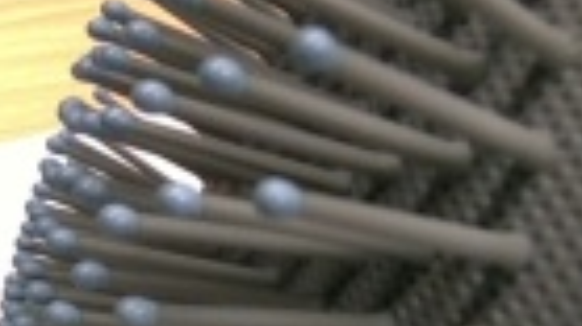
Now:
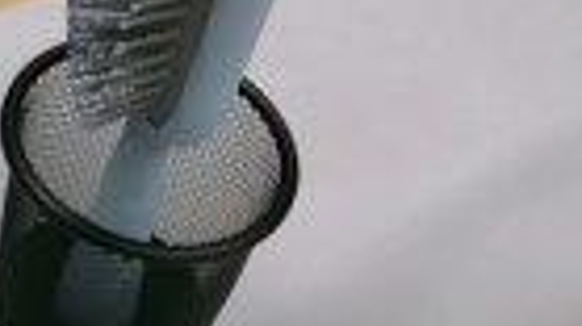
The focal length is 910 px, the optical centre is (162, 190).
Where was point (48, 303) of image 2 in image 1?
out of view
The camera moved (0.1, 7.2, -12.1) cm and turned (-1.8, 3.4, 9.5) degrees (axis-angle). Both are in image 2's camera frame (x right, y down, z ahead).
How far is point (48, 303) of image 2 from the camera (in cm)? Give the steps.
Same point in image 1: out of view, so can't triangulate
Depth by eye ≈ 27.8 cm
